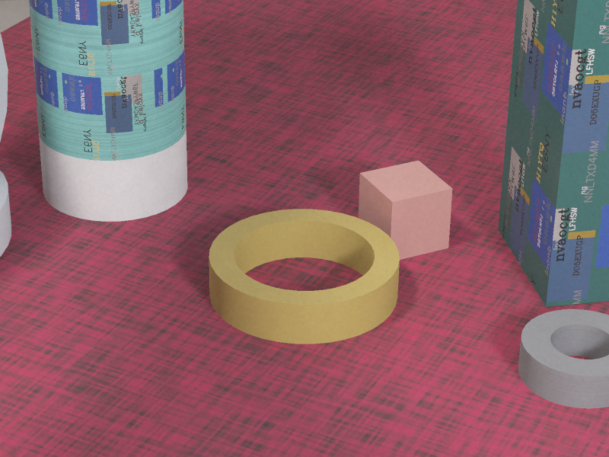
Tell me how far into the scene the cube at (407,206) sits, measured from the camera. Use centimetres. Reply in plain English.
89 centimeters from the camera.
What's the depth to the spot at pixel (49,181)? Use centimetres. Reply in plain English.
95 centimeters, roughly.
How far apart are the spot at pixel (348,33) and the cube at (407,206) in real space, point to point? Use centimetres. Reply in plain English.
Somewhere around 34 centimeters.
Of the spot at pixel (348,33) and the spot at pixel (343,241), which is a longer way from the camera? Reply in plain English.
The spot at pixel (348,33) is deeper.
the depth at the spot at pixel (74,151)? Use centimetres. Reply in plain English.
Looks like 93 centimeters.
